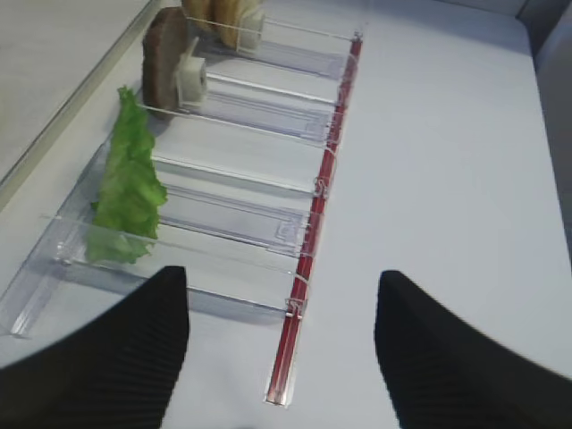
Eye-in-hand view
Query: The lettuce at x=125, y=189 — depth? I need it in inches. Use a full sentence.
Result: In camera coordinates, the lettuce at x=125, y=189 has a depth of 10.7 in.
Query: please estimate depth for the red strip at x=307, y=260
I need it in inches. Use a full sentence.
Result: The red strip at x=307, y=260 has a depth from the camera of 12.8 in.
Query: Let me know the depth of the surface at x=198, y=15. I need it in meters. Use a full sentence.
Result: The surface at x=198, y=15 lies at roughly 0.413 m from the camera.
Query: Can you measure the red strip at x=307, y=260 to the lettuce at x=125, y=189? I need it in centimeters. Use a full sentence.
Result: The actual distance between the red strip at x=307, y=260 and the lettuce at x=125, y=189 is close to 13.7 cm.
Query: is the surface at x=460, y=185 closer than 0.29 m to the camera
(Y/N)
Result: N
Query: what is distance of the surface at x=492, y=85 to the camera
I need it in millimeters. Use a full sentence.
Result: The surface at x=492, y=85 appears at a camera distance of 473 mm.
